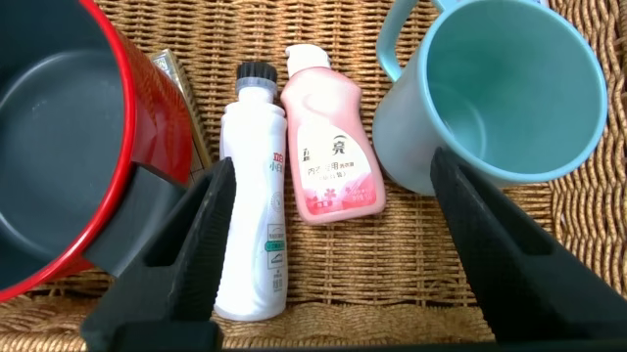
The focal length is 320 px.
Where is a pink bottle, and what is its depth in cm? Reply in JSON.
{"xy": [328, 147], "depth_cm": 18.4}
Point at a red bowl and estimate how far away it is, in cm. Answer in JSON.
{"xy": [69, 147], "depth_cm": 17.3}
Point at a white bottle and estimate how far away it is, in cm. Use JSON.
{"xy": [253, 205], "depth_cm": 17.9}
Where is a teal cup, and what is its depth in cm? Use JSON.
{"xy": [490, 93], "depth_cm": 17.8}
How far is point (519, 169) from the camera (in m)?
0.151
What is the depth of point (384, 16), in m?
0.235
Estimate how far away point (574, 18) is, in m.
0.204
